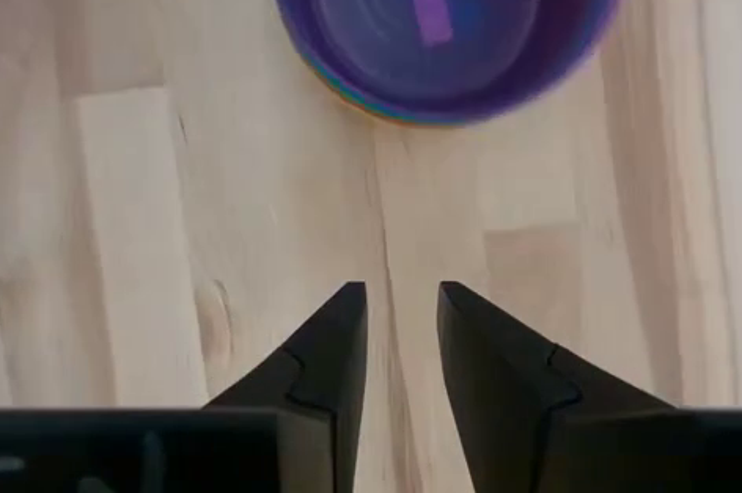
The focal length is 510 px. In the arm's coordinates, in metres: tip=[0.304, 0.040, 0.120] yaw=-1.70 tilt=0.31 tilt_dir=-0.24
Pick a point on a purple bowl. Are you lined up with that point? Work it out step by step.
Purple bowl: pixel (444, 16)
Going straight down, the gripper lands at: (376, 236)
Offset right in the image ≈ 0.026 m
Offset up in the image ≈ 0.093 m
Image right, in the arm's axes = (cos(yaw), sin(yaw)) = (cos(-1.70), sin(-1.70)) = (-0.129, -0.992)
Image up, in the arm's axes = (-sin(yaw), cos(yaw)) = (0.992, -0.129)
Move = offset right × image right + offset up × image up = 0.026 × (-0.129, -0.992) + 0.093 × (0.992, -0.129) = (0.089, -0.038) m
Goal = tip + move = (0.304, 0.040) + (0.089, -0.038) = (0.393, 0.002) m
Distance to move = √(0.089² + (-0.038)²) = 0.097 m
Lined up (within 0.02 m)? 0.097 ≥ 0.02, so no
